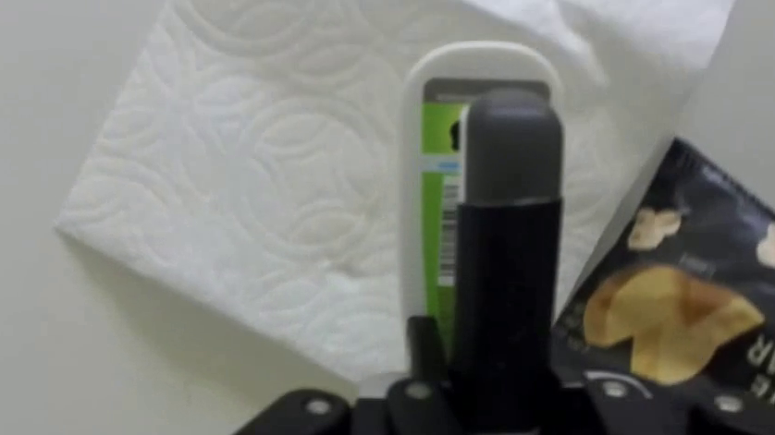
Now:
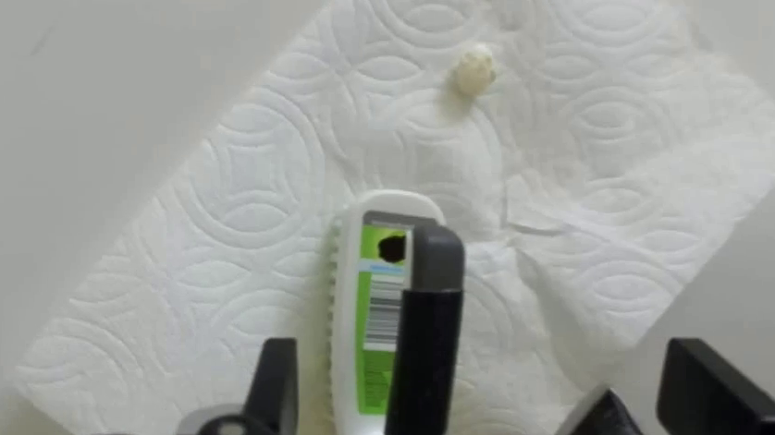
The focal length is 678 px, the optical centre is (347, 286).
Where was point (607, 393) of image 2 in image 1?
[675, 142]
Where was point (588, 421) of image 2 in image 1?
[661, 175]
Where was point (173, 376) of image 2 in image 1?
[219, 202]
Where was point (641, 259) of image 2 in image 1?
out of view
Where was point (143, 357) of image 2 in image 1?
[185, 189]
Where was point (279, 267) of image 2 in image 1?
[300, 68]
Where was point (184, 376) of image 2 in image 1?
[230, 201]
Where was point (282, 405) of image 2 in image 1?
on the gripper
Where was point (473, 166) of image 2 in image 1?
out of view
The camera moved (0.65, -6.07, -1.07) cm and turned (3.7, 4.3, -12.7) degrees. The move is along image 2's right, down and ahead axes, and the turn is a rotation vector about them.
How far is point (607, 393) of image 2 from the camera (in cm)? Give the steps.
Match in image 1: (675, 142)
Lens distortion: small
Corrected for the turn = (675, 142) rotated by (-3.7, -4.3, 12.7) degrees = (630, 258)
Shift in y = 258 - 393 = -135 px
Pixels from centre = 258 - 286 = -28 px
Depth = (focal length · move down - pixels from centre · move ahead) / shift = (678 · (-6.07) - (-28) · (-1.07)) / (-135) = (-4115.46 - 29.96) / (-135) = -4145.42 / (-135) = 30.7 cm
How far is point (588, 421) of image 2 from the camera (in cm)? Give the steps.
Match in image 1: (661, 175)
Lens distortion: small
Corrected for the turn = (661, 175) rotated by (-3.7, -4.3, 12.7) degrees = (611, 285)
Shift in y = 285 - 421 = -136 px
Pixels from centre = 285 - 286 = -1 px
Depth = (focal length · move down - pixels from centre · move ahead) / shift = (678 · (-6.07) - (-1) · (-1.07)) / (-136) = (-4115.46 - 1.07) / (-136) = -4116.53 / (-136) = 30.3 cm
